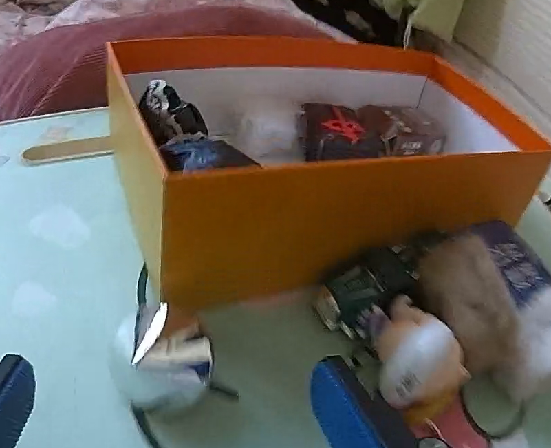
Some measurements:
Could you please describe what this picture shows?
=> An open orange box with a few small items inside sits on a pale tabletop, with more small objects scattered in front of it and two dark gripper tips at the bottom edge.
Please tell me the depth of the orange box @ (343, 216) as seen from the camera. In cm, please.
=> About 16.0 centimeters from the camera.
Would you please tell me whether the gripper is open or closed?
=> The gripper is open.
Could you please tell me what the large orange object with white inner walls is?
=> An open box
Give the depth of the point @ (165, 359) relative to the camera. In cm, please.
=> Maybe 11.7 centimeters.
